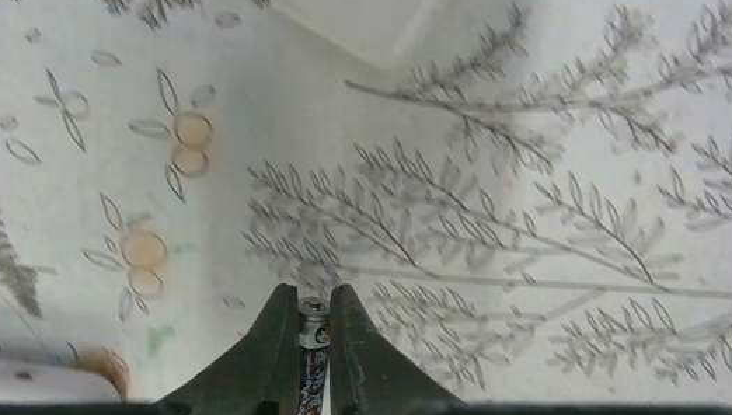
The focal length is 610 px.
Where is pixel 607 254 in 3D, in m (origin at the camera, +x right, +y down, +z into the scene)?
(0.059, 0.012, 0.155)

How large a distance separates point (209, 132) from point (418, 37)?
0.056 m

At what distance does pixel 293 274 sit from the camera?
0.526 ft

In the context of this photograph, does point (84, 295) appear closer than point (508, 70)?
No

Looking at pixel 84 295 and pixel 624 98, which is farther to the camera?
pixel 84 295

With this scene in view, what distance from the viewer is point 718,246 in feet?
0.500

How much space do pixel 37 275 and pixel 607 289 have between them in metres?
0.154

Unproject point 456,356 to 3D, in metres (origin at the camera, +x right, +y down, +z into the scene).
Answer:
(0.024, 0.040, 0.165)

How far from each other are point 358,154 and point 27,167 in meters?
0.089

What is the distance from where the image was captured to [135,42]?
0.145 m

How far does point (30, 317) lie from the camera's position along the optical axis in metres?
0.169

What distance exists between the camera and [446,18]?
0.141 m

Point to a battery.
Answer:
(310, 393)

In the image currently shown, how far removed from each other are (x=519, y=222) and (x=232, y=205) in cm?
7.3

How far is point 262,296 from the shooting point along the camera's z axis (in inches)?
6.41

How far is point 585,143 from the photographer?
14.7cm

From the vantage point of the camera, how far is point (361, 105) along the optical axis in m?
0.147
